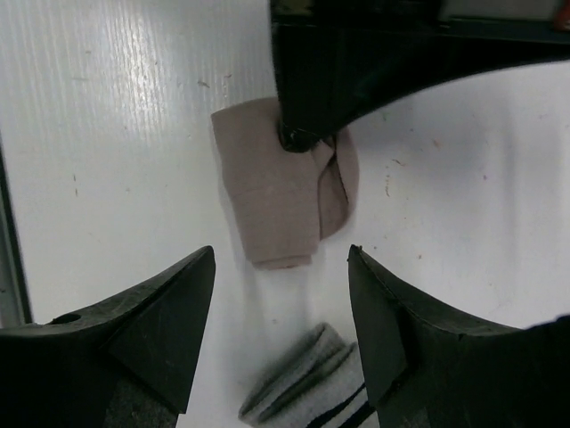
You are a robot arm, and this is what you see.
**Question:** Is the gap between the camera and the grey striped sock near (307, 375) smaller than 0.29 m?
**Answer:** Yes.

**Question:** Is it the case that point (256, 194) is closer to the camera than point (443, 153)?
**Answer:** Yes.

**Question:** What distance separates point (262, 75) from the camera? Roughly is fine.
**Answer:** ~0.20 m.

